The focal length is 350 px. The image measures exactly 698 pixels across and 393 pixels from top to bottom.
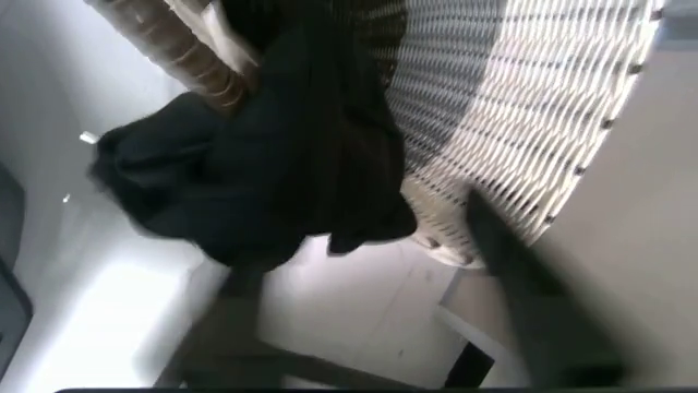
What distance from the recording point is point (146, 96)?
51.5 cm

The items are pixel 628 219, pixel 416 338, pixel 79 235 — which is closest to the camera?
pixel 79 235

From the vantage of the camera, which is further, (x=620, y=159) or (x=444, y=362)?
(x=444, y=362)

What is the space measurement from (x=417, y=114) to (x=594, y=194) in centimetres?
57.8

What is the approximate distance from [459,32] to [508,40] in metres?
0.069

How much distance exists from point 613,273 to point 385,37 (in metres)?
0.653

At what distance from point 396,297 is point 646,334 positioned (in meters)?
0.485

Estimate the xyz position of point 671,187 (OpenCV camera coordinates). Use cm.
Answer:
(65.2, -2.1, 69.4)

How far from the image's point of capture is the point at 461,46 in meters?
0.396

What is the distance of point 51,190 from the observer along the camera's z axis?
0.495m

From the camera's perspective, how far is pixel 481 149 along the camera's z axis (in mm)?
362

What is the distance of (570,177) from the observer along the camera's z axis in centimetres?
28.8

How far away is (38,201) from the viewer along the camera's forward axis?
19.37 inches

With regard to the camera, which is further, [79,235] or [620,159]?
[620,159]

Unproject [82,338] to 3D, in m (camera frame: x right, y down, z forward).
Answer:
(-0.426, 0.229, 0.565)

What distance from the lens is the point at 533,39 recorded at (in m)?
0.324

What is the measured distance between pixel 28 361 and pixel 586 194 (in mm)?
1095

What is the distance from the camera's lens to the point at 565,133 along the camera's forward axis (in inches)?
11.64

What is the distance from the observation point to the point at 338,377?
0.822 metres

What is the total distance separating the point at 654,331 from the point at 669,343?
25 mm

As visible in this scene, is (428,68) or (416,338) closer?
(428,68)

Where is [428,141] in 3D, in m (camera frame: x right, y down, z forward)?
(0.098, -0.067, 0.420)

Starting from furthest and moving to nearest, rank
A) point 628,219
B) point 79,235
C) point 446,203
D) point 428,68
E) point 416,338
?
point 416,338, point 628,219, point 79,235, point 428,68, point 446,203
